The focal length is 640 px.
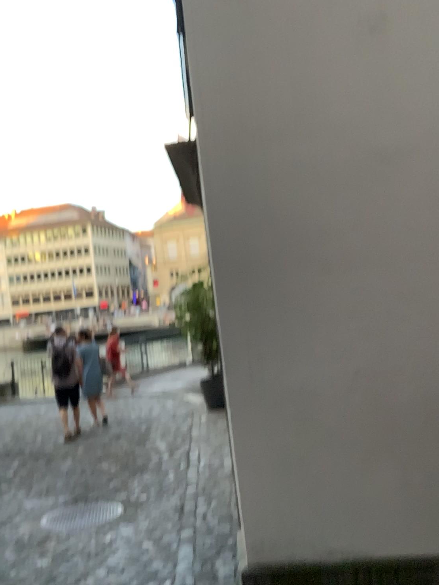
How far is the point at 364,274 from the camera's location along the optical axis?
2376 mm

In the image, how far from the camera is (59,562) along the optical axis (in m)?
4.31

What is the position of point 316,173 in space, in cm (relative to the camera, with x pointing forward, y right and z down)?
(238, 36, -44)

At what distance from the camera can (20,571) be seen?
415cm

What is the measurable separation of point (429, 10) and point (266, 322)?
127 centimetres

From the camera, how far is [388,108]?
7.71 ft

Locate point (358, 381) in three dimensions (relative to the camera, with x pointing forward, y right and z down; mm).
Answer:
(2386, 517, 331)

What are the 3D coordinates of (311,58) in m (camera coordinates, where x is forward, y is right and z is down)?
(2.38, 0.34, -0.87)

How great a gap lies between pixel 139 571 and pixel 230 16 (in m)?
3.40

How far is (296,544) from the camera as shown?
2.40 meters

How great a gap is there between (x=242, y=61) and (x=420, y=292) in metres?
1.09

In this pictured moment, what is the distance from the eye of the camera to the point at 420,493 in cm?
236

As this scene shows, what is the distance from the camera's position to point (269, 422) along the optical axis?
7.90 ft

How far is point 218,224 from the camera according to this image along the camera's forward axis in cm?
245

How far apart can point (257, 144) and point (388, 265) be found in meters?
0.66

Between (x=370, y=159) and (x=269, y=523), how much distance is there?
141cm

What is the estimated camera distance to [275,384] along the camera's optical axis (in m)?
2.41

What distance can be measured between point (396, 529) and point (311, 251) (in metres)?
1.08
